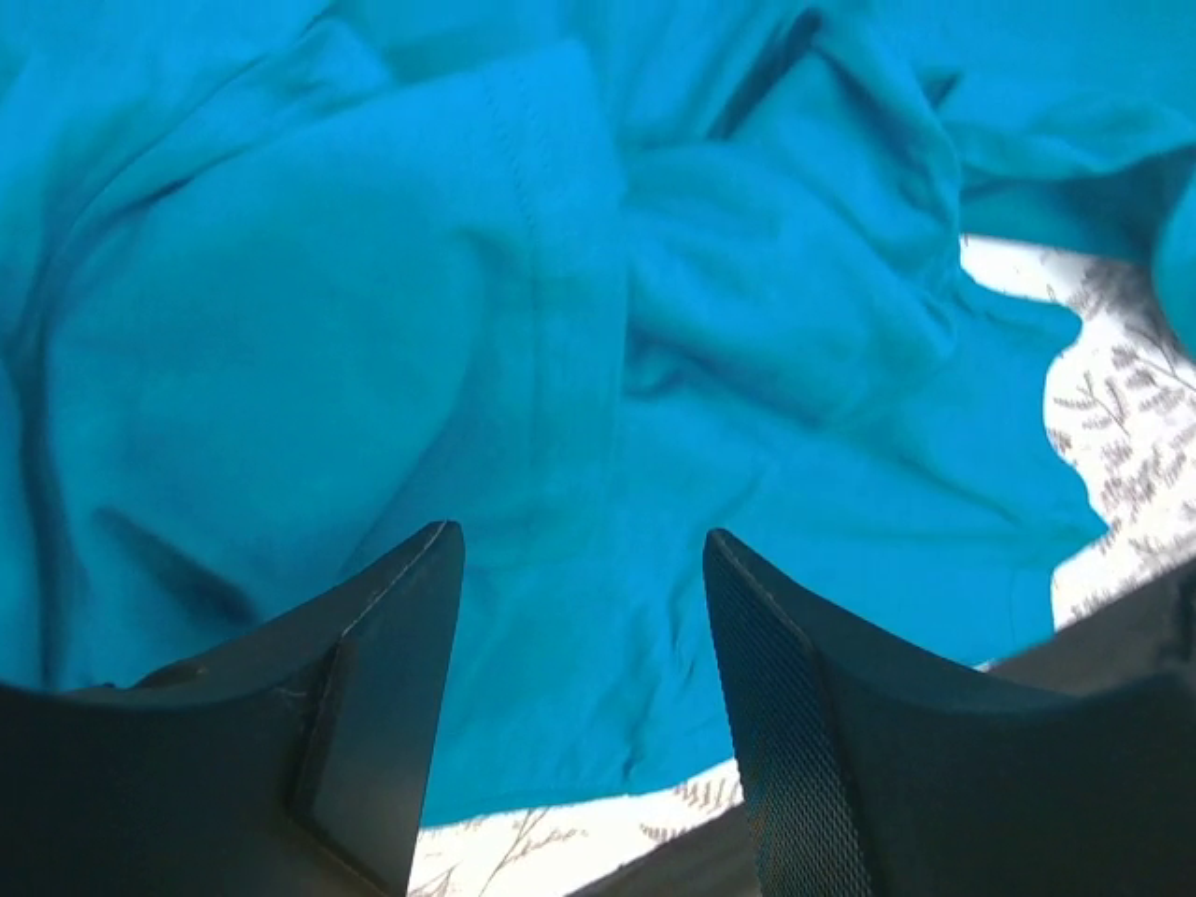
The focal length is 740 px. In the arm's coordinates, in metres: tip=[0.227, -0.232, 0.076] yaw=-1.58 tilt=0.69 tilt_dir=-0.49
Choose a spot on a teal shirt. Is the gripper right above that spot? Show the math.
Teal shirt: pixel (595, 284)
Going straight down, the gripper lands at: (514, 479)
Gap right in the picture: about 0.014 m
Gap up in the picture: about 0.050 m
Picture right, in the arm's axes = (cos(yaw), sin(yaw)) = (cos(-1.58), sin(-1.58)) = (-0.009, -1.000)
Picture up, in the arm's axes = (-sin(yaw), cos(yaw)) = (1.000, -0.009)
Move = gap right * picture right + gap up * picture up = 0.014 * (-0.009, -1.000) + 0.050 * (1.000, -0.009) = (0.050, -0.014) m
New position = tip + move = (0.227, -0.232) + (0.050, -0.014) = (0.277, -0.246) m
Length of the move = sqrt(0.050^2 + (-0.014)^2) = 0.052 m
Lined up (within 0.02 m)? 0.052 >= 0.02, so no
